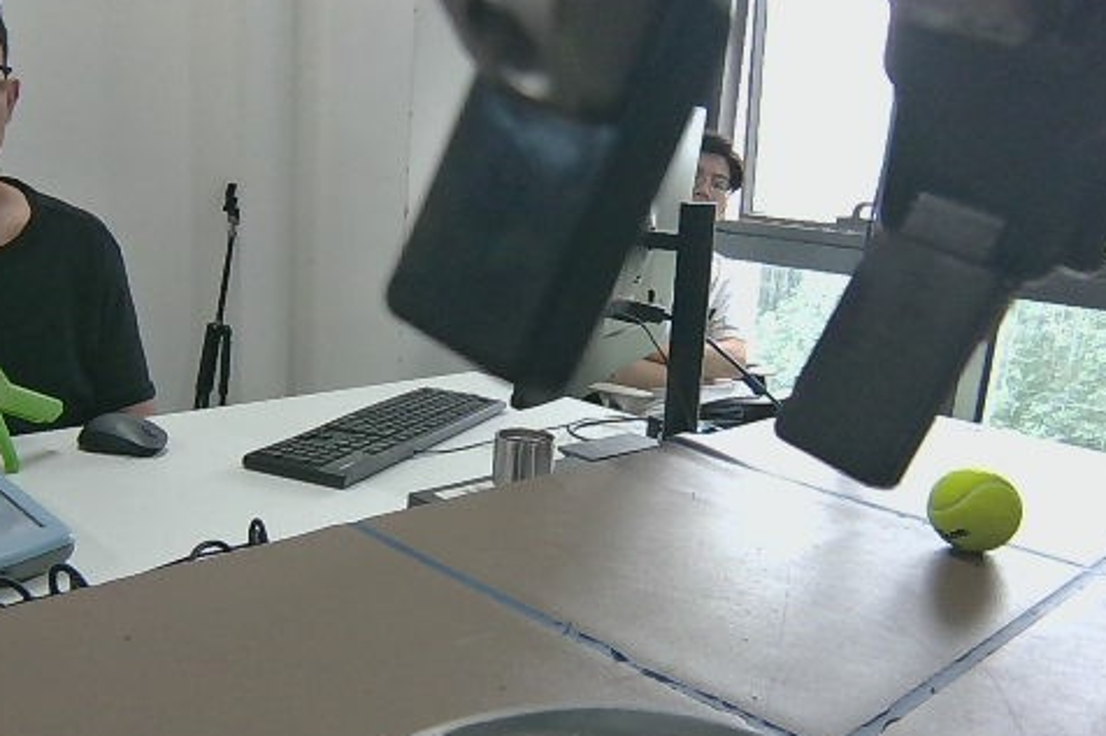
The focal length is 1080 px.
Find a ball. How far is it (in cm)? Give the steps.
Pixel: (977, 509)
Edge pixels: (974, 470), (974, 551)
Apparent size = 551 - 470 = 81 px
Actual size ~ 6.2 cm
Depth = focal length * actual size / apparent size = 1080 * 6.2 / 81 = 82.7 cm
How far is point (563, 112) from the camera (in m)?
0.17
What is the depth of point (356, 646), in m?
0.63
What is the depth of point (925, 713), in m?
0.59
